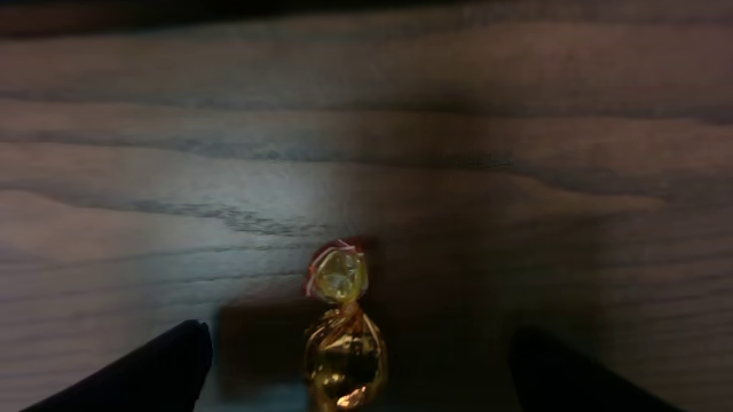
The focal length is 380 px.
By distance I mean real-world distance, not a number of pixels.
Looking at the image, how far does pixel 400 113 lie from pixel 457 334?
62mm

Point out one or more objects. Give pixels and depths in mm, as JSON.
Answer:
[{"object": "gold-wrapped candy", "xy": [341, 332], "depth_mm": 94}]

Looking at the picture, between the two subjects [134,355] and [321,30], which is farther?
[321,30]

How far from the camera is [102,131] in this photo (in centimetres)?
10.3

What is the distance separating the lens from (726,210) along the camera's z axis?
100mm

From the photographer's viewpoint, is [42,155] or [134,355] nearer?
[134,355]

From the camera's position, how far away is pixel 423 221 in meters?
0.102

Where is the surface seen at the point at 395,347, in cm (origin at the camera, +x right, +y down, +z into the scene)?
(0.8, 3.7, 10.2)

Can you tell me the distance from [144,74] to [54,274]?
0.200ft

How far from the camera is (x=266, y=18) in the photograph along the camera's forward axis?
10.2 cm

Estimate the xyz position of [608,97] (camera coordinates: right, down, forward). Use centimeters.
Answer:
(6.5, -3.0, 10.0)

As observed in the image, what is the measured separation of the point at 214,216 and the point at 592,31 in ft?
0.372

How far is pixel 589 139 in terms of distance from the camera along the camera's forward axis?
101mm

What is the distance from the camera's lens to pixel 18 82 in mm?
103

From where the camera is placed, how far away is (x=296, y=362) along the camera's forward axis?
102 millimetres

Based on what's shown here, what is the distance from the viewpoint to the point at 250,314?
103 millimetres

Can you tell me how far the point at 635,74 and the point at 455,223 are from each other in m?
0.062
